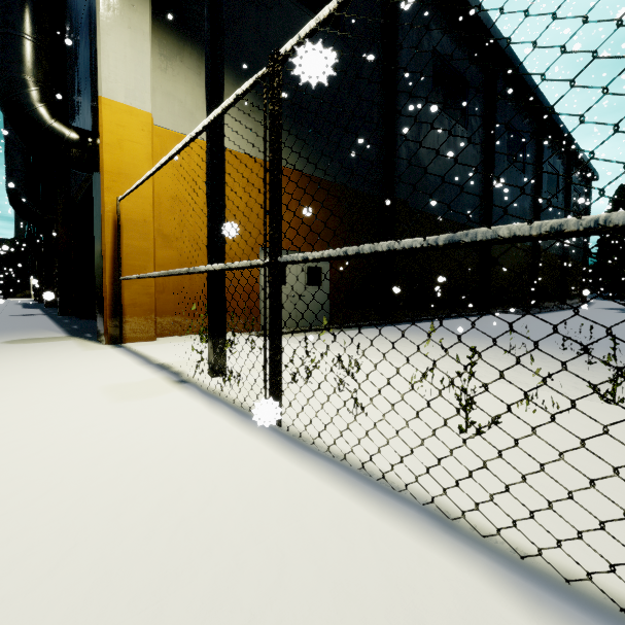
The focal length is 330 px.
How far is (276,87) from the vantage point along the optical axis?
2.59 meters

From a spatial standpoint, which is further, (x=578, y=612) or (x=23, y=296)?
(x=23, y=296)

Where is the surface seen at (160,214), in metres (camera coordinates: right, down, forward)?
(-3.61, -2.32, 7.84)

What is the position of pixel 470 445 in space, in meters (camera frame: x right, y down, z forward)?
(1.15, 0.96, 2.39)

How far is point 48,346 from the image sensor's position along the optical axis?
6676mm

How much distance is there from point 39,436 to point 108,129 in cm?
650

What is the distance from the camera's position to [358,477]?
199cm

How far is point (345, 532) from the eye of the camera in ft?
5.04

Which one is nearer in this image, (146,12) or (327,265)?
(146,12)

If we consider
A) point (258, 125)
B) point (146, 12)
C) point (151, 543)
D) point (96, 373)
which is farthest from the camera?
point (258, 125)

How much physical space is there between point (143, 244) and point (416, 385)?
6.33 metres

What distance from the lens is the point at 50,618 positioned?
1.14 meters

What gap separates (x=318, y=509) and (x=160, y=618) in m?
0.78

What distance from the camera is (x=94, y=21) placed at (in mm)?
6637

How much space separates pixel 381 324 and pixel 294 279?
4.22 meters

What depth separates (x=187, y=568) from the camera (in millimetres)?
1344

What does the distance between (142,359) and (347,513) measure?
4.72m

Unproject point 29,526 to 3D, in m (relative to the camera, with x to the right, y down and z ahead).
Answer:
(-1.33, 1.01, 1.59)

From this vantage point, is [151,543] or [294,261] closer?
[151,543]

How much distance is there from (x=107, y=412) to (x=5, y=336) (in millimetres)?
7586

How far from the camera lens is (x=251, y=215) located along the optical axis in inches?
372

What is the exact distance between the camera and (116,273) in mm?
6890

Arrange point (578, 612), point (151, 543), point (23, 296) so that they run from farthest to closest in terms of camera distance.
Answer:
1. point (23, 296)
2. point (151, 543)
3. point (578, 612)
